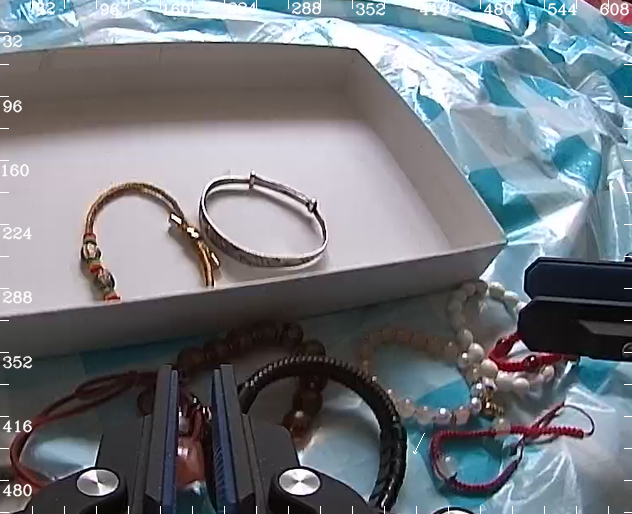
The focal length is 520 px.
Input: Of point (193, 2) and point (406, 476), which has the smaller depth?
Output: The closer one is point (406, 476).
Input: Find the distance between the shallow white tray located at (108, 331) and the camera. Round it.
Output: Roughly 7 in from the viewpoint.
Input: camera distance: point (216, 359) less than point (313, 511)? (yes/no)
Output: no
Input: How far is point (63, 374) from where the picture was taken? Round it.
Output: The camera is 7 in from point (63, 374).
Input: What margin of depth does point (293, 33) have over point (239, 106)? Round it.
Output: The gap is 3 in.
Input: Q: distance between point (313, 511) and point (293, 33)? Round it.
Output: 16 in or so.
